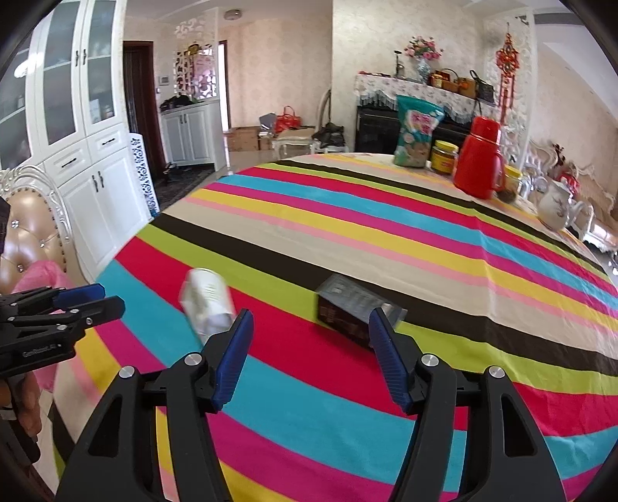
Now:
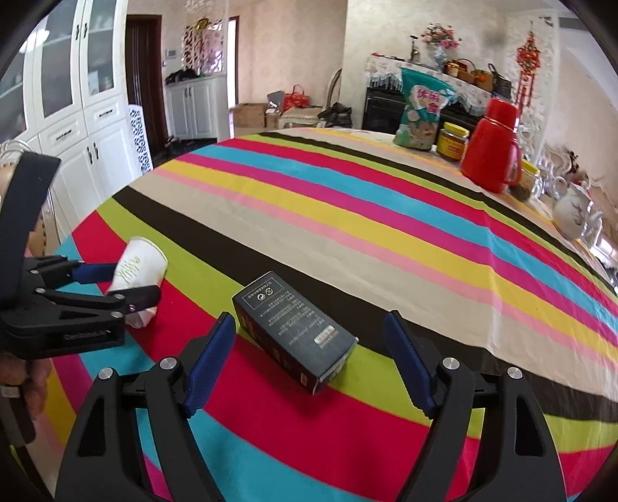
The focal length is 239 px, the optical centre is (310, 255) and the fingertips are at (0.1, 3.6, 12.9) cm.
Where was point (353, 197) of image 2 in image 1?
[374, 216]
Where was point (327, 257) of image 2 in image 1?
[366, 264]
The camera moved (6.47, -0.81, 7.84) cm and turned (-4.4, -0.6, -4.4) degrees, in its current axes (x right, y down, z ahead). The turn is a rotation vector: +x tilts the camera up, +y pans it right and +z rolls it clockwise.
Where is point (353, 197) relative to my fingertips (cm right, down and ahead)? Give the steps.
Same point in image 1: (374, 216)
Lens distortion: small
Corrected for the turn = (374, 216) rotated by (4.4, 0.6, 4.4) degrees = (381, 202)
Disparity in x = 381 - 353 = 28 px
Pixels from centre = 381 - 310 = 71 px
Depth = (focal length * move right - pixels from centre * move ahead) / disparity = (239 * 6.47 - 71 * 7.84) / 28 = (1546.33 - 556.64) / 28 = 989.69 / 28 = 35.3 cm
Right of the camera: about 6.6 cm
Down from the camera: about -8.8 cm
From the fingertips = (right, down, depth) - fingertips = (6.6, -8.8, 35.3) - (0.1, 3.6, 12.9) = (6.5, -12.4, 22.4) cm
Between the fingers? no
